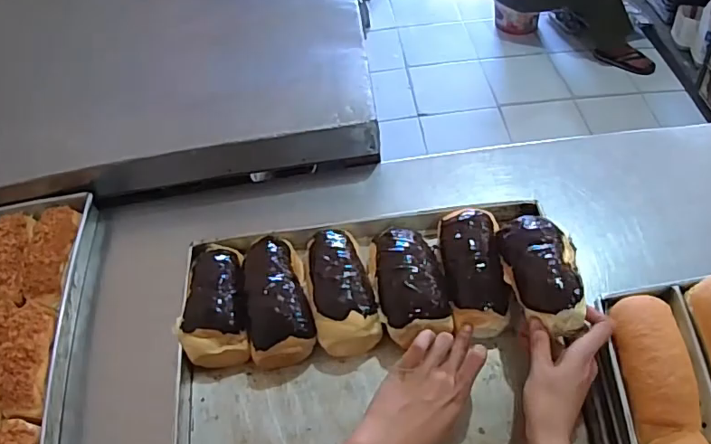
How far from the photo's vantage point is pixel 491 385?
1.691 feet

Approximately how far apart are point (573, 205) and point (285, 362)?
0.382m

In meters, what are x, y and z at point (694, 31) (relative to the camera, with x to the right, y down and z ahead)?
(1.269, -0.729, 1.734)

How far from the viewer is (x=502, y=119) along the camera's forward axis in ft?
5.871

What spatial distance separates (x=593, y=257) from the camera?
23.23 inches

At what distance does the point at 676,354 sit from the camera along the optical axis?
413mm

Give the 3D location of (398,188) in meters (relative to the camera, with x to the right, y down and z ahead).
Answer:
(0.052, -0.041, 0.681)

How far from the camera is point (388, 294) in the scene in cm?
54.2

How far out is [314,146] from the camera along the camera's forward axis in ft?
2.185

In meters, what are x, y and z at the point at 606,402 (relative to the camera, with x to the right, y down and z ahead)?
(0.226, 0.165, 0.451)

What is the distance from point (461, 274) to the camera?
54.6 centimetres

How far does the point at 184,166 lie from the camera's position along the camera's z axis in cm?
69.9

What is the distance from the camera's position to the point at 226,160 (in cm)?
69.0
